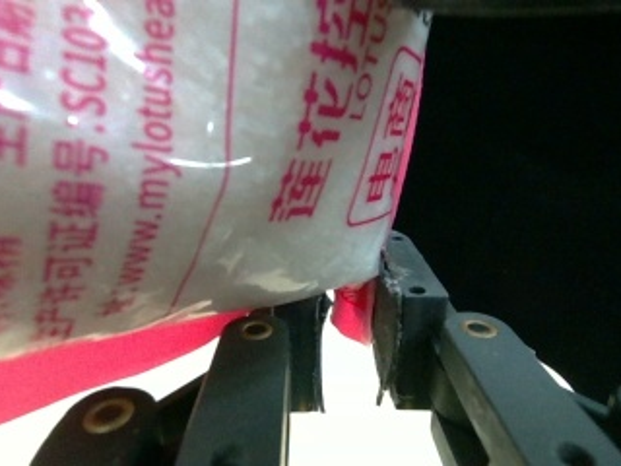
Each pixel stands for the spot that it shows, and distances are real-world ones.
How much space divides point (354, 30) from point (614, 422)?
0.062m

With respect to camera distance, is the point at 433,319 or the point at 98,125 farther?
the point at 433,319

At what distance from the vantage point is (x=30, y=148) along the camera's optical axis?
40 mm

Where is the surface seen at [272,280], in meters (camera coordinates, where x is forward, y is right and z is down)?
(0.071, -0.006, 0.008)

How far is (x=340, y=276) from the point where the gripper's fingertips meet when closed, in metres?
0.034

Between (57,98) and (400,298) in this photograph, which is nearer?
(57,98)

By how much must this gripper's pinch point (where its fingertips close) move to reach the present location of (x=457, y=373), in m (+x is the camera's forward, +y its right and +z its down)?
(-0.048, 0.013, 0.015)

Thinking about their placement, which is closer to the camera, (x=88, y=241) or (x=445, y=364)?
(x=88, y=241)

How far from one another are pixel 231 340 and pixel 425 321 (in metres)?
0.034

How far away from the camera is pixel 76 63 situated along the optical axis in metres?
0.040

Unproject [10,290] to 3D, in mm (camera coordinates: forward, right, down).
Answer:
(46, -34, 6)

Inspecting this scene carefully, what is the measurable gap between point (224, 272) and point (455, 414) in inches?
1.79

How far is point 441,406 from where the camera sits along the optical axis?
7.5cm

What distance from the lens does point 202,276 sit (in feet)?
0.204

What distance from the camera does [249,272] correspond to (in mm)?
67

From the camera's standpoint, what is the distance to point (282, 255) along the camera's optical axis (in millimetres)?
68

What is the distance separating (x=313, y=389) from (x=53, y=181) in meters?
0.060

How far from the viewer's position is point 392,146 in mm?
68

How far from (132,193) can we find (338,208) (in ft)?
0.107

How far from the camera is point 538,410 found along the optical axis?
0.172ft

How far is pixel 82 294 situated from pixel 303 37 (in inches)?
1.63

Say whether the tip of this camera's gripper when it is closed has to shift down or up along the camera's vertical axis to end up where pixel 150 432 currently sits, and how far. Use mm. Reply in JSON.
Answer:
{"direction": "down", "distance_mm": 20}

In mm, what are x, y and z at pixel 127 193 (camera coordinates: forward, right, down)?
(46, -20, -4)

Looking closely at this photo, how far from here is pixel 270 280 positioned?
71 mm
